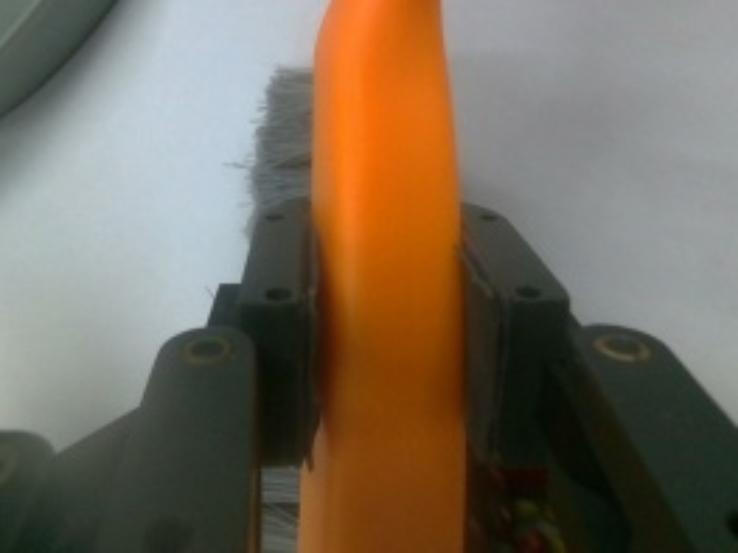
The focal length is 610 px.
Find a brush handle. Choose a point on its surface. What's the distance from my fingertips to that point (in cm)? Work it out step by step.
Where the fingertips would meet: pixel (369, 250), depth ≈ 11.2 cm
Brush handle: pixel (383, 484), depth ≈ 7.8 cm
Forward = object depth - fingertip depth = 7.8 - 11.2 = -3.4 cm
Right of the fingertips ≈ -0.1 cm
Down from the fingertips ≈ 2.8 cm
Total distance = √(forward² + right² + down²) = √((-3.4)² + (-0.1)² + 2.8²) = 4.4 cm
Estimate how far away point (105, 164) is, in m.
0.198
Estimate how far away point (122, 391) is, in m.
0.169
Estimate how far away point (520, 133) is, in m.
0.136
